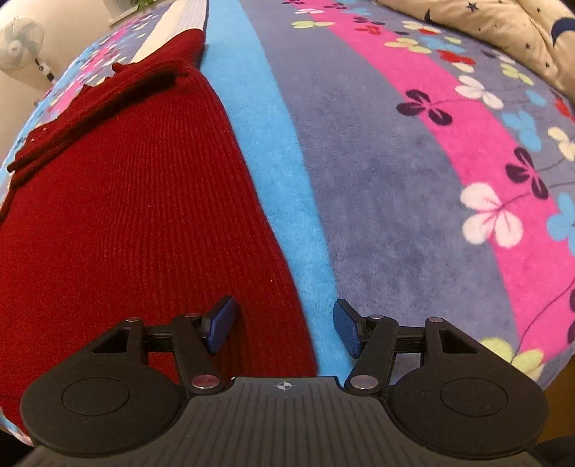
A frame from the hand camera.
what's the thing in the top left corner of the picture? a white fan
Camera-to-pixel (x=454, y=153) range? Around 7.7 in.
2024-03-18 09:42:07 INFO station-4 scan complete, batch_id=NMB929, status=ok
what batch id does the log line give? the batch id is NMB929.
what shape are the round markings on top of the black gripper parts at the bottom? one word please circular
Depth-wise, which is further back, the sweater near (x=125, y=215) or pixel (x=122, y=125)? Pixel (x=122, y=125) is further away.
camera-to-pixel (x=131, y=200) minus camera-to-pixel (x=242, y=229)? My estimate is 1.7 in.
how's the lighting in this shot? it's fairly bright and even, with no harsh shadows over the bed.
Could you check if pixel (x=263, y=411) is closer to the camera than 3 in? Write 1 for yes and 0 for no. 1
